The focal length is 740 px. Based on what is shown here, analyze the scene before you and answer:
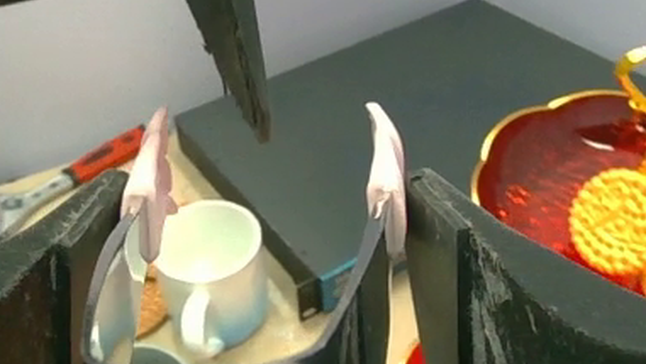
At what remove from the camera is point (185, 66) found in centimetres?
84.3

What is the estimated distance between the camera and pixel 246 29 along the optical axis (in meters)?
0.175

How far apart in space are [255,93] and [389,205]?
0.057 meters

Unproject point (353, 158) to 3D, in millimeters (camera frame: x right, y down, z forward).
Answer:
(28, -24, 716)

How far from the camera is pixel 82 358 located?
0.103 m

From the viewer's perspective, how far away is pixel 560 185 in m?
0.387

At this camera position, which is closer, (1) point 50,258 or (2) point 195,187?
(1) point 50,258

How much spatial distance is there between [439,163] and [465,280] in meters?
0.608

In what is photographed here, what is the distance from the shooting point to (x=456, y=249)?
10.7cm

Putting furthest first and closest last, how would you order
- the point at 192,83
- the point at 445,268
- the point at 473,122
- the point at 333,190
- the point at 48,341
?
the point at 192,83, the point at 473,122, the point at 333,190, the point at 445,268, the point at 48,341

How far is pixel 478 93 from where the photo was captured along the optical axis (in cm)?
79.0

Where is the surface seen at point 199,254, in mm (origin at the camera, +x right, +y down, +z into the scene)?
(-99, 57, 588)

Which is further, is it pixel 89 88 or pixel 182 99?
pixel 182 99

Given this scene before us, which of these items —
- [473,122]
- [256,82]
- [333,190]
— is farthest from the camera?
[473,122]

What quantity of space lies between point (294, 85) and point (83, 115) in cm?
24.1

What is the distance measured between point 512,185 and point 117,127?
22.65 inches

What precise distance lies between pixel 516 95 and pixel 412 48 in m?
0.146

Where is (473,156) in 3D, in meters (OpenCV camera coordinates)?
(0.142, -0.026, 0.710)

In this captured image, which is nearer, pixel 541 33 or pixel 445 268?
pixel 445 268

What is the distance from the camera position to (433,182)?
0.446ft

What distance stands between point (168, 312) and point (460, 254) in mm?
515

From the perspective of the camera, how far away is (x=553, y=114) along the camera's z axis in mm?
410

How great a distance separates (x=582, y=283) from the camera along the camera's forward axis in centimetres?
9.2
